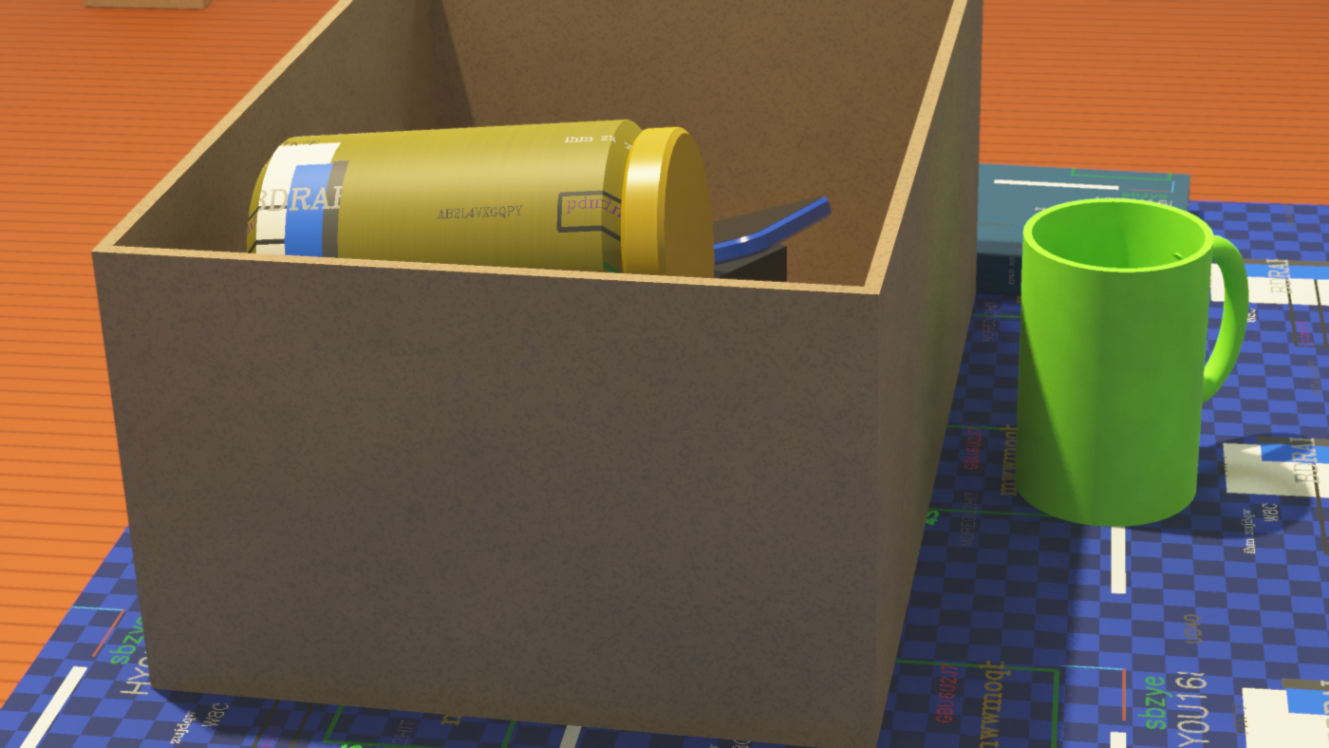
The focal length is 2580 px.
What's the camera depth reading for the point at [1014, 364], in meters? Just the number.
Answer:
1.14
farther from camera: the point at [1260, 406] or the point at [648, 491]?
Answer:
point at [1260, 406]
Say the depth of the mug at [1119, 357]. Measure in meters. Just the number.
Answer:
0.98
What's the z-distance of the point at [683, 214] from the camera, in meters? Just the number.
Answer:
0.88
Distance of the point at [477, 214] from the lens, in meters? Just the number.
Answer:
0.86
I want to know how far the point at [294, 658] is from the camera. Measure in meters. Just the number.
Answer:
0.90
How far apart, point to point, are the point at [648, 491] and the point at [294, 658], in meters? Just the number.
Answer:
0.15
